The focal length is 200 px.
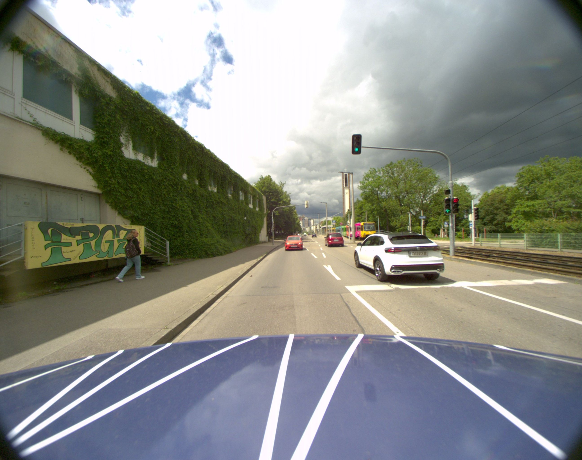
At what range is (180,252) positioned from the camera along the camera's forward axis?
42.9 feet

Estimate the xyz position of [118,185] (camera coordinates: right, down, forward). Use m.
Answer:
(-7.39, -1.97, 8.70)

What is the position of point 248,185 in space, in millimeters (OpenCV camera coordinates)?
(-5752, -6074, 26665)

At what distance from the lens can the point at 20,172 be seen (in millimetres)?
5931

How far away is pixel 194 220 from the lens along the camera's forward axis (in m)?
14.0

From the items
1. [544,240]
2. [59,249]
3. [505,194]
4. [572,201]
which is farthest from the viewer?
[505,194]

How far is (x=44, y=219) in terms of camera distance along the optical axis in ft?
22.1

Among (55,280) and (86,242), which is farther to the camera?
(55,280)

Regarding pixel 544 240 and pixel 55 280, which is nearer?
pixel 55 280

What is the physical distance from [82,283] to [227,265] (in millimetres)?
5338

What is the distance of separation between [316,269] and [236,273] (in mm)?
3619

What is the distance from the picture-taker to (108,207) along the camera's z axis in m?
8.45

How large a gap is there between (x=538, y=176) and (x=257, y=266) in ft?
262

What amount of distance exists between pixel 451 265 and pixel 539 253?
1396 cm

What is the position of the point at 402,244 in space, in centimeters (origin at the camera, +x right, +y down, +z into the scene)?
(290, 32, 535)

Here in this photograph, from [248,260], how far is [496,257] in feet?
50.2

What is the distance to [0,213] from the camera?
5768 millimetres

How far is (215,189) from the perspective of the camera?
18.1 m

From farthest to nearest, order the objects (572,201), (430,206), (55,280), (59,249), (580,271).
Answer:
1. (572,201)
2. (430,206)
3. (580,271)
4. (55,280)
5. (59,249)

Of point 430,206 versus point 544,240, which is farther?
point 430,206

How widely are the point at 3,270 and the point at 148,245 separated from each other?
242 inches

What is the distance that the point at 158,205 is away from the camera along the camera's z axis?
10.9m

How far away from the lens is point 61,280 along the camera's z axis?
689cm
